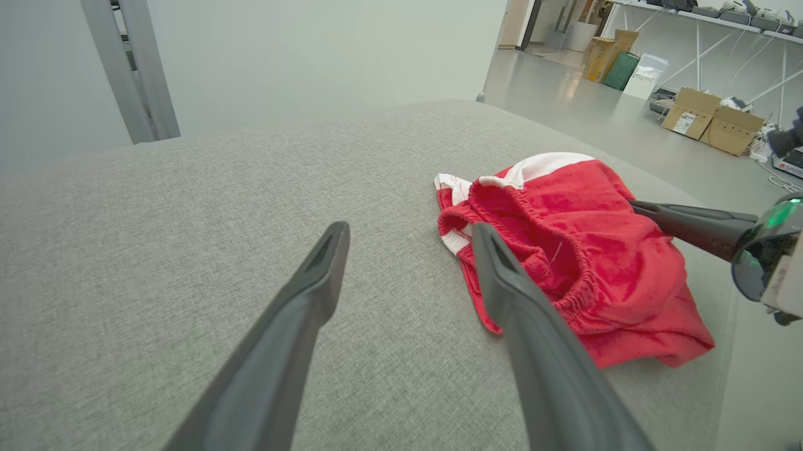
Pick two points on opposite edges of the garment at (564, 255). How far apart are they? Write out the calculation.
Physical span ≈ 15.4 cm
Opposite edges: (529, 157), (605, 367)
Span in pixels = √((605 - 529)² + (367 - 157)²) = 223 px
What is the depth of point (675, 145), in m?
1.826
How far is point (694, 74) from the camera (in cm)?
270.5
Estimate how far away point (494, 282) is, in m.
0.083
